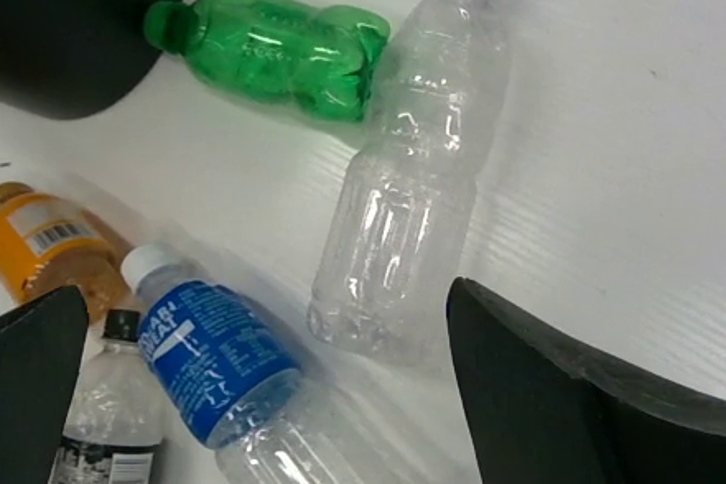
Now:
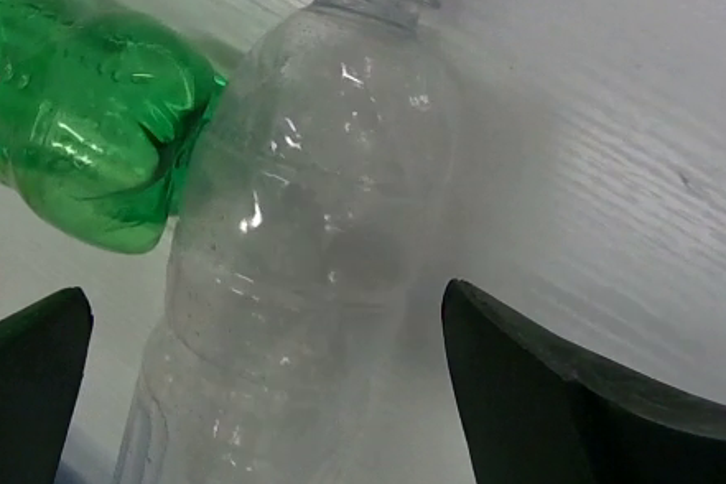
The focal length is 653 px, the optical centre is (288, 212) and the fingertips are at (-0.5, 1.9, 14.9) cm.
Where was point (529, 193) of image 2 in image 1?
[559, 95]
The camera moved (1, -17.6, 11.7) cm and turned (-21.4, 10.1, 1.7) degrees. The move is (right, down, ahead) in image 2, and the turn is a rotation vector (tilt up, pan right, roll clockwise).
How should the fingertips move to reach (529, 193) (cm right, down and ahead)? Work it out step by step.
In image 1: (559, 95)
Lens distortion: small
With the camera's turn undone = (559, 95) rotated by (21.4, -10.1, -1.7) degrees = (453, -181)
Disparity in y = -181 - 193 = -374 px
Pixels from centre = -181 - 212 = -393 px
Depth = (focal length * move down - pixels from centre * move ahead) / disparity = (653 * (-17.6) - (-393) * 11.7) / (-374) = (-11492.8 - (-4598.1)) / (-374) = -6894.7 / (-374) = 18.4 cm
Right of the camera = (x - centre x) * depth / focal length = (529 - 288) * 18.4 / 653 = 6.8 cm
Down from the camera = (y - centre y) * depth / focal length = (193 - 212) * 18.4 / 653 = -0.5 cm
Offset = (right, down, depth) - fingertips = (6.8, -0.5, 18.4) - (-0.5, 1.9, 14.9) = (7.3, -2.4, 3.5) cm
Between the fingers? no
